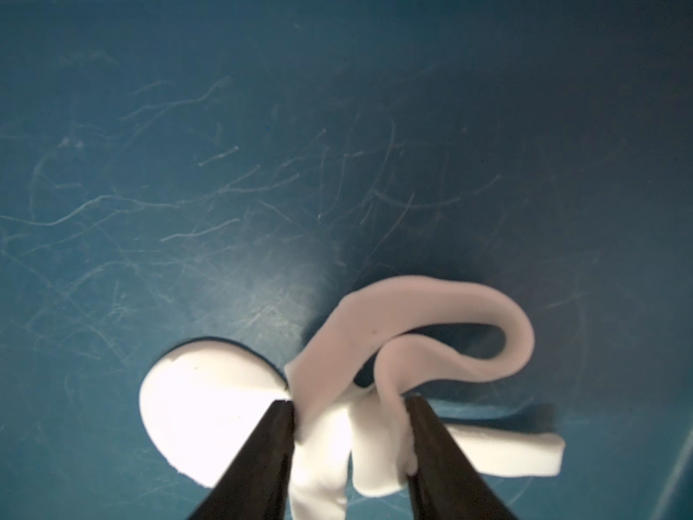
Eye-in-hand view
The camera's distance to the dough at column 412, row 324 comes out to 92 millimeters.
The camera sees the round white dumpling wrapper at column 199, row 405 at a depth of 113 millimeters.
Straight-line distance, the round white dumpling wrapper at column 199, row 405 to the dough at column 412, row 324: 87 millimeters.
